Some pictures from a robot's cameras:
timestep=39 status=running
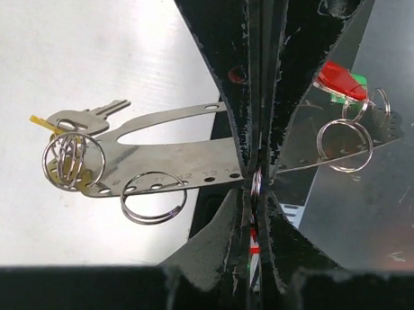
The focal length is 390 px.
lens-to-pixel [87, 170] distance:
0.157 metres
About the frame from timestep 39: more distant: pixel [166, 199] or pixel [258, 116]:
pixel [166, 199]
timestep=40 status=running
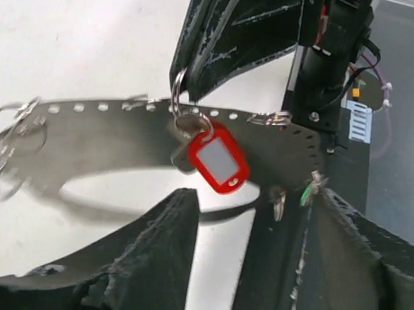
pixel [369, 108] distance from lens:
0.535 metres
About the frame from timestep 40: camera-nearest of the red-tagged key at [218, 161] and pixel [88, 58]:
the red-tagged key at [218, 161]
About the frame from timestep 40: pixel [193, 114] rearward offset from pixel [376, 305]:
0.099 metres
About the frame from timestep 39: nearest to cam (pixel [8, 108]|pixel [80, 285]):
pixel [80, 285]
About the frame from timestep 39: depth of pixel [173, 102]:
0.403 metres
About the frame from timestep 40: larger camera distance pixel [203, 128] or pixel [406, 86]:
pixel [406, 86]
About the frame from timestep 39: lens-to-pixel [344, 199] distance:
0.451 metres
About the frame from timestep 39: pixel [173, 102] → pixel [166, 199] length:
0.114 metres
